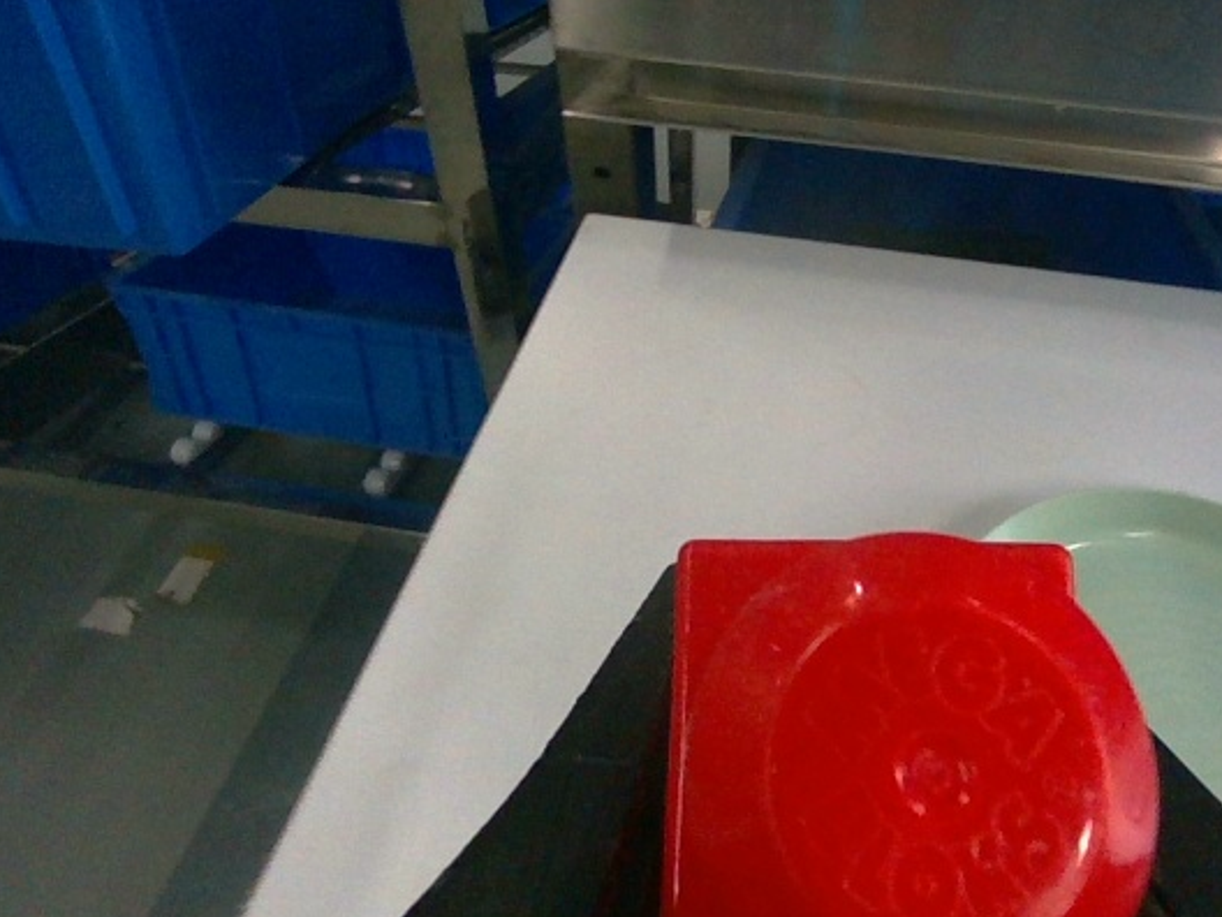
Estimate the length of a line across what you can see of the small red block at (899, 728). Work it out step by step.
Real span ≈ 3.2 cm
Edges: (672, 728), (1146, 728)
Apparent span = 1146 − 672 = 474 px
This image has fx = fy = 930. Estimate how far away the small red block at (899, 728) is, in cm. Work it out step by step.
Distance = focal length × real span ÷ apparent span = 930 × 3.2 ÷ 474 = 6.3 cm
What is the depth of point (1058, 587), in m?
0.070
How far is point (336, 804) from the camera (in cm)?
29.2
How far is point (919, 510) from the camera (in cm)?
38.8
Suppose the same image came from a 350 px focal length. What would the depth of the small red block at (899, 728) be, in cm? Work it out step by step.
Distance = focal length × real span ÷ apparent span = 350 × 3.2 ÷ 474 = 2.4 cm
